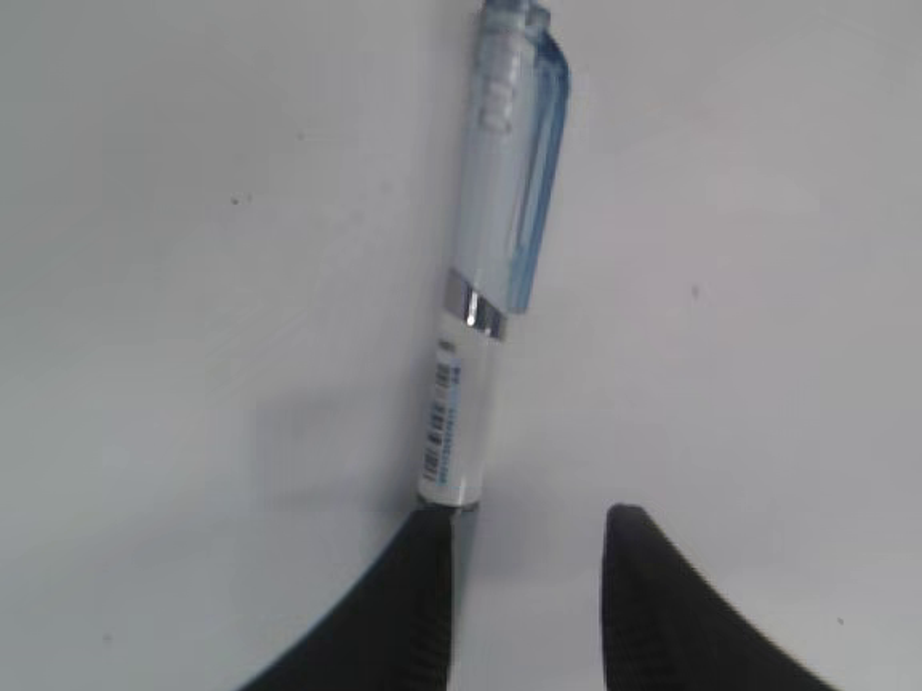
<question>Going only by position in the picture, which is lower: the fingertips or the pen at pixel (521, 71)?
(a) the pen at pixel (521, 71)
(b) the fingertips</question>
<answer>b</answer>
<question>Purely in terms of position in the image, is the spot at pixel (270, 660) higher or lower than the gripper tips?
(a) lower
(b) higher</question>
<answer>a</answer>
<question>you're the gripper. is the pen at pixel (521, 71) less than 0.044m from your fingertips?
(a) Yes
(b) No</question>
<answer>b</answer>
